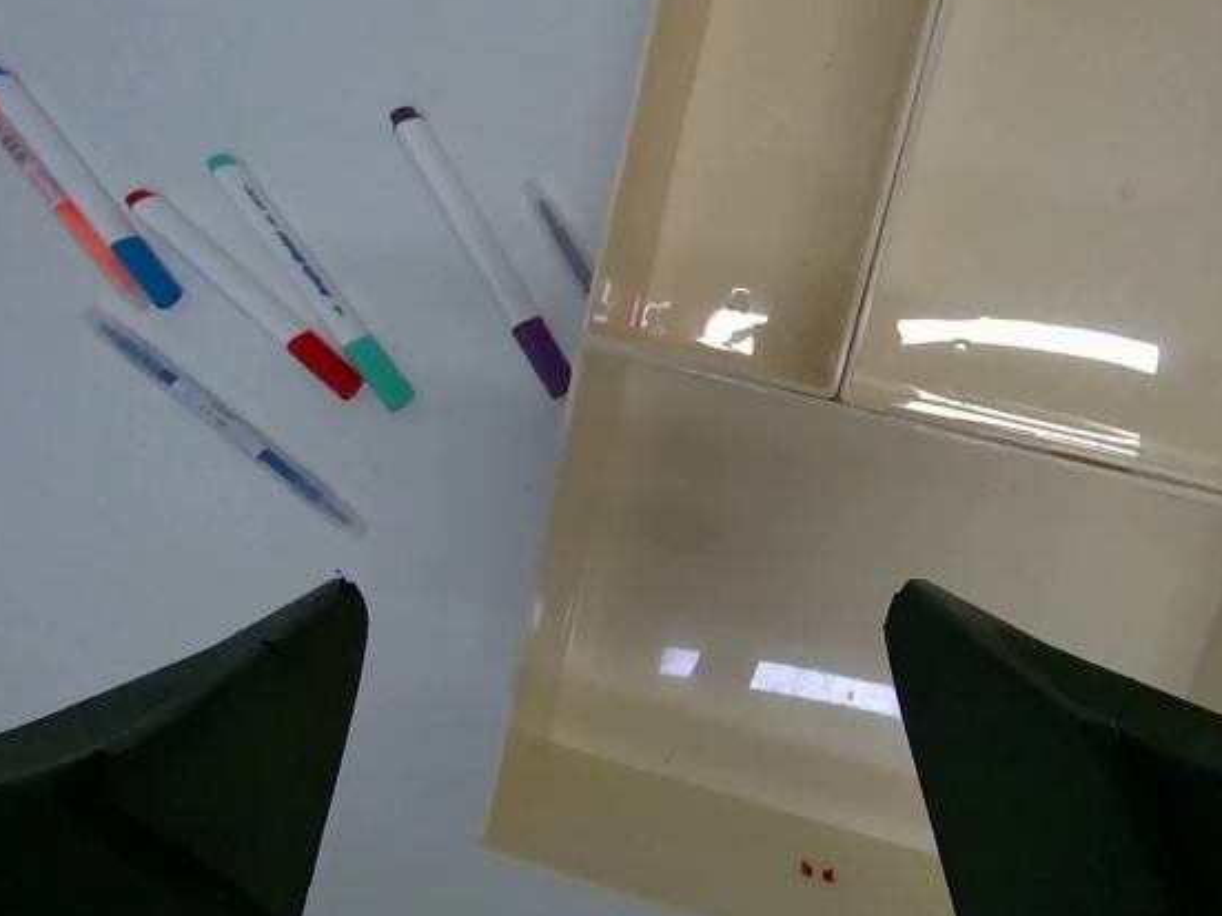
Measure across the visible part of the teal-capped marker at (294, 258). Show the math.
Real size ≈ 12.6 cm
Opposite edges: (216, 155), (404, 405)
Size in pixels = √((404 − 216)² + (405 − 155)²) = 313 px
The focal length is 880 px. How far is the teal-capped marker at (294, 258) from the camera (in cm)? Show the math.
Distance from the camera = focal length × real size ÷ size in pixels = 880 × 12.6 ÷ 313 = 35.4 cm
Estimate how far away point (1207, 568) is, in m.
0.291
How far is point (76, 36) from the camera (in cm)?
35.2
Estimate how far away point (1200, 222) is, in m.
0.275
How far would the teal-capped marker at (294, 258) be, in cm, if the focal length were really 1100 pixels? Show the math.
Distance from the camera = focal length × real size ÷ size in pixels = 1100 × 12.6 ÷ 313 = 44.3 cm
